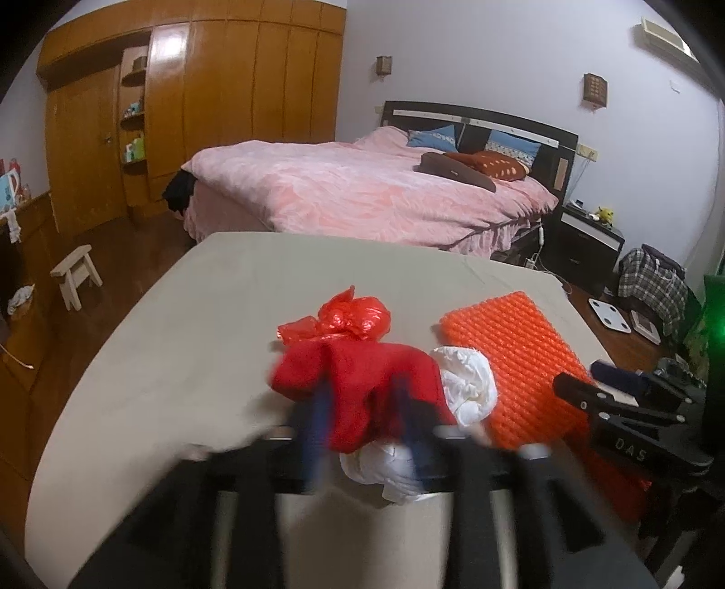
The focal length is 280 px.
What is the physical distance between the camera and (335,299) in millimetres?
216

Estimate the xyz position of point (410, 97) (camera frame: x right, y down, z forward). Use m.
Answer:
(0.477, -2.121, 2.164)

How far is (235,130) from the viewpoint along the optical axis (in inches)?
88.32

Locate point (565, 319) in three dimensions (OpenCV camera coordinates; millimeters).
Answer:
(267, 14, 296)

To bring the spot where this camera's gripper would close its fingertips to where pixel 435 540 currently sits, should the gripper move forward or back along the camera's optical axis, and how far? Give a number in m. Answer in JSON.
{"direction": "back", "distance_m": 0.020}

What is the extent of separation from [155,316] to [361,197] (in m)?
0.49

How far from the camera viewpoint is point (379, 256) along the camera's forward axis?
0.37 meters

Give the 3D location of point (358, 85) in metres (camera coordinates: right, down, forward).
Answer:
(-0.052, -2.632, 2.494)

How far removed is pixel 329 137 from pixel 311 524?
3.76 metres

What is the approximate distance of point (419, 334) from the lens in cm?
25.1

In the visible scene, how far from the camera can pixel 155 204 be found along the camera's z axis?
2.08 m

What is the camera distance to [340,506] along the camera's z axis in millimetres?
127

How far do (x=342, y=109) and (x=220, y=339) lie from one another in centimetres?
362.6

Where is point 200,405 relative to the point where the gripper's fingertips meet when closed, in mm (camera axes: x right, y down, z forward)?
(-117, 35, 38)

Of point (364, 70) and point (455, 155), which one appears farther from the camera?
point (364, 70)

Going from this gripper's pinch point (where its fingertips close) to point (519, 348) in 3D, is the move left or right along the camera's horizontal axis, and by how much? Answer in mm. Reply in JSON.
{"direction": "right", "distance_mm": 128}

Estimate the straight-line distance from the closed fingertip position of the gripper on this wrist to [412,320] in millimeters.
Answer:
148

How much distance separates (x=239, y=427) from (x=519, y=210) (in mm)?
1262

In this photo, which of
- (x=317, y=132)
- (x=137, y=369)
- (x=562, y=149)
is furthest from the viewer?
(x=317, y=132)

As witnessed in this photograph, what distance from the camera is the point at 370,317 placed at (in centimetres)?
20.5

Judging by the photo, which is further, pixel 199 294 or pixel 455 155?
pixel 455 155

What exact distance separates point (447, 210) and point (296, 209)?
16.68 inches

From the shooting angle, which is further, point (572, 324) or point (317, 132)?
point (317, 132)

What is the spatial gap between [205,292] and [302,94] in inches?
132.03

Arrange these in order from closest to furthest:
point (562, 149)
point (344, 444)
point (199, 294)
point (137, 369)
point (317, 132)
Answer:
point (344, 444) < point (137, 369) < point (199, 294) < point (562, 149) < point (317, 132)

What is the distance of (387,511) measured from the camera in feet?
0.41

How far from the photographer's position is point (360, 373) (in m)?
0.11
